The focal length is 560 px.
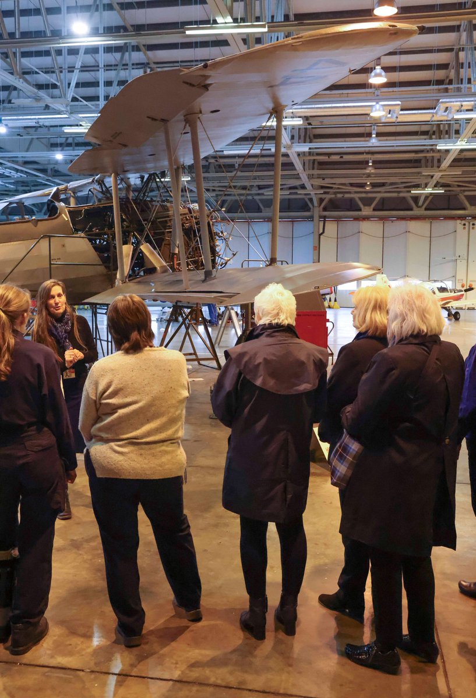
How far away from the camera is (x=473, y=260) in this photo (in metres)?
28.0

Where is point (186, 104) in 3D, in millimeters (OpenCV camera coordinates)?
(-493, -2348, 5375)

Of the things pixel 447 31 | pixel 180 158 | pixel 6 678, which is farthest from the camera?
pixel 447 31

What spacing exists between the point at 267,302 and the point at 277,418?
0.55m

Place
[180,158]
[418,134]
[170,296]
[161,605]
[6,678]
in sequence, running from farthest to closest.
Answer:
[418,134] → [180,158] → [170,296] → [161,605] → [6,678]

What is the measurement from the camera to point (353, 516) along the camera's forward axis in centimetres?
234

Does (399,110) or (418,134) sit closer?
(399,110)

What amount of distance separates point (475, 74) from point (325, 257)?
60.4 ft

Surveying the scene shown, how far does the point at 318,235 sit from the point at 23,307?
87.6 feet

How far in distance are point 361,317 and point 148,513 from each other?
1.37 m

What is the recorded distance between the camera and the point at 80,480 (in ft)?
15.9

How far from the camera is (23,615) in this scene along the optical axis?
258 centimetres

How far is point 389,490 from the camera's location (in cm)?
226

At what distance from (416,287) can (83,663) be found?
2179 millimetres

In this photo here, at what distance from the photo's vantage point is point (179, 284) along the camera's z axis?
7137 mm

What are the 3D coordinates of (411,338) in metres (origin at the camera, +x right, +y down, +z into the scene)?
(0.70, -0.04, 2.27)

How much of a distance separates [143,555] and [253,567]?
113cm

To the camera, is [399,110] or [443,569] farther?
[399,110]

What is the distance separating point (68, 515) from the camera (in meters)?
4.03

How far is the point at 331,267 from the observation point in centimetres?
562

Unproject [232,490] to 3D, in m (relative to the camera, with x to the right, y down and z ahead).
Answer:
(-0.03, 0.65, 2.57)

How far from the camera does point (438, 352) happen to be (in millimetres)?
2262

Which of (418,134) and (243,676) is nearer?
(243,676)
